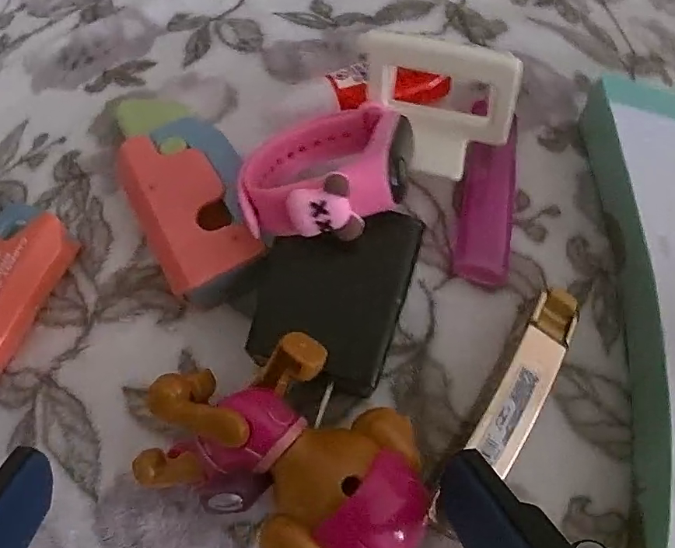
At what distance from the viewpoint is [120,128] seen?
177 millimetres

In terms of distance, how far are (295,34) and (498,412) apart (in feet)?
0.62

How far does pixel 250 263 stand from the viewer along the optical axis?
144 mm

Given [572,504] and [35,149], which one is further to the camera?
[35,149]

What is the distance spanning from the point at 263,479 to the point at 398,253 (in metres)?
0.07

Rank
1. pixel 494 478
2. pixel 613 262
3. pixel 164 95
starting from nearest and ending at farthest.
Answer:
1. pixel 494 478
2. pixel 613 262
3. pixel 164 95

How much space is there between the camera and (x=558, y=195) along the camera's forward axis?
0.591ft

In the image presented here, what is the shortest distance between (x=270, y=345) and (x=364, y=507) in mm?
50

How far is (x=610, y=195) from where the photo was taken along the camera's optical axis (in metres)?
0.17

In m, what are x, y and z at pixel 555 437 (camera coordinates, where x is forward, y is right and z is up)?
(0.141, 0.075, -0.051)

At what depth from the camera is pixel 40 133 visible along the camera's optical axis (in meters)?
0.19

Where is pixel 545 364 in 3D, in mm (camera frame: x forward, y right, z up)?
(131, 63, -25)

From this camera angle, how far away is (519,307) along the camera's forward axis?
0.16 metres

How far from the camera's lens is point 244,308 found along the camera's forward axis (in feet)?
0.51

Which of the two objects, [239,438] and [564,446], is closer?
[239,438]

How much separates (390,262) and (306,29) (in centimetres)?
14.6

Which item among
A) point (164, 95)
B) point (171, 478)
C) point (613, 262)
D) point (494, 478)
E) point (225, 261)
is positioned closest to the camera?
point (494, 478)

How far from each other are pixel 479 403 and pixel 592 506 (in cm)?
5.7

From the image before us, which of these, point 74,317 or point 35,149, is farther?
point 35,149

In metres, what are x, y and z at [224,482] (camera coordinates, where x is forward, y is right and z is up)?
(0.112, -0.028, -0.053)

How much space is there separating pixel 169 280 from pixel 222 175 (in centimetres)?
4.1

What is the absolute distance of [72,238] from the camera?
0.16m

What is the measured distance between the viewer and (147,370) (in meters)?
0.15
